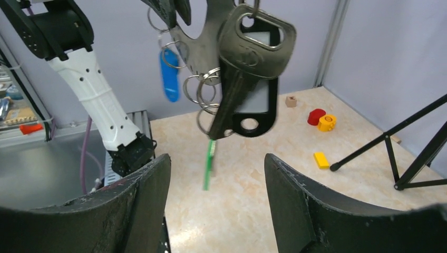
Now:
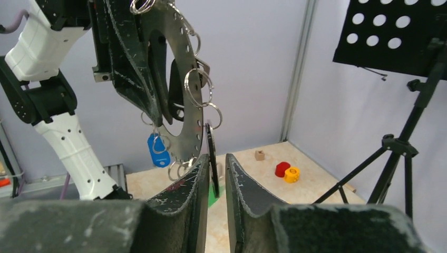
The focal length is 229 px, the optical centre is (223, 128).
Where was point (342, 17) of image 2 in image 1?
out of view
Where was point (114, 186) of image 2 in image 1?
[137, 133]
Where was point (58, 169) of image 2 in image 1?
[84, 115]
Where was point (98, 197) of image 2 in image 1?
[121, 144]
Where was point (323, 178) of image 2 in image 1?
[362, 128]
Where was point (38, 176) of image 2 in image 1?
[67, 122]
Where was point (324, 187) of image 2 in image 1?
[363, 137]
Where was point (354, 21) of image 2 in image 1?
out of view
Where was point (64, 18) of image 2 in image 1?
out of view
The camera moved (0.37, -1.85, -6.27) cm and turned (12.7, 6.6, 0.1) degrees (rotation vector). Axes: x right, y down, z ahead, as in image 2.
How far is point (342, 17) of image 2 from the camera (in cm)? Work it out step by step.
In image 1: out of view, so can't triangulate
Depth by eye ≈ 76.3 cm
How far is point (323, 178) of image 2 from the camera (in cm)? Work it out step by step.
In image 1: (362, 128)
Lens distortion: small
With the camera's turn undone = (362, 128) rotated by (-12.7, -6.6, -0.1) degrees = (331, 178)
Disparity in x = 331 - 323 = 8 px, too small to triangulate
Depth by eye ≈ 83.5 cm
